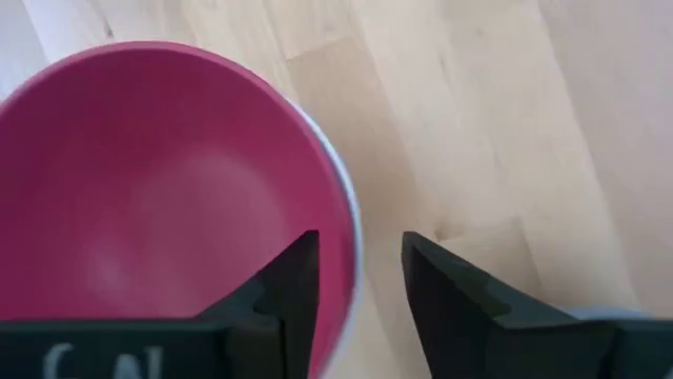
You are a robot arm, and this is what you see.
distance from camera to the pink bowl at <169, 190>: 0.169 m
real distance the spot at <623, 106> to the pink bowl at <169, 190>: 0.243 m
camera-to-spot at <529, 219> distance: 0.190 m
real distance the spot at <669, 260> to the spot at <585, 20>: 0.139 m
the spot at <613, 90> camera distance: 0.181 m
